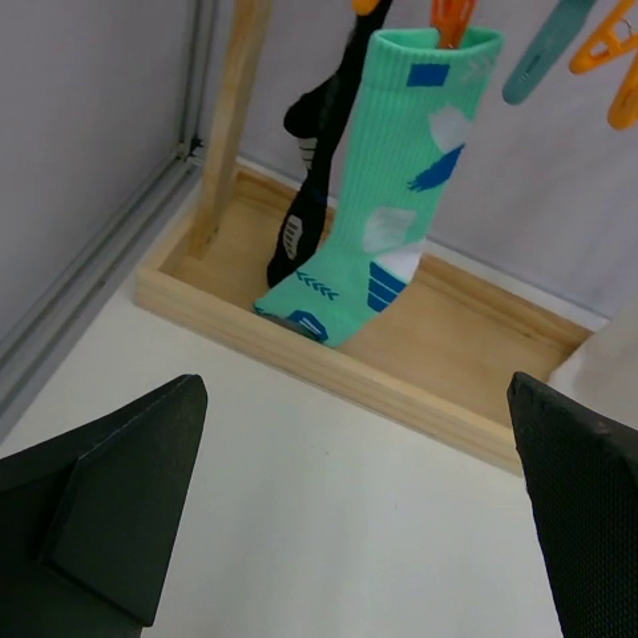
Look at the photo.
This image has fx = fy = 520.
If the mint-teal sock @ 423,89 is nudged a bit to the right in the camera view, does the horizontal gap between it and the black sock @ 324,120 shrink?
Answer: no
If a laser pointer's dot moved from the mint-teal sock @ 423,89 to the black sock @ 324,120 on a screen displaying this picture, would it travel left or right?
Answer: left
